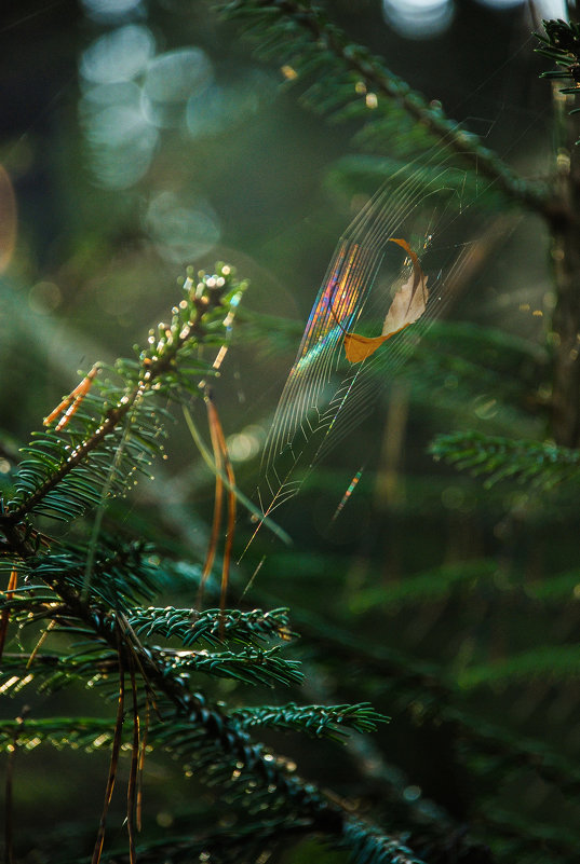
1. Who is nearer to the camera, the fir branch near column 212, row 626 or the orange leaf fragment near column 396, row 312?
the fir branch
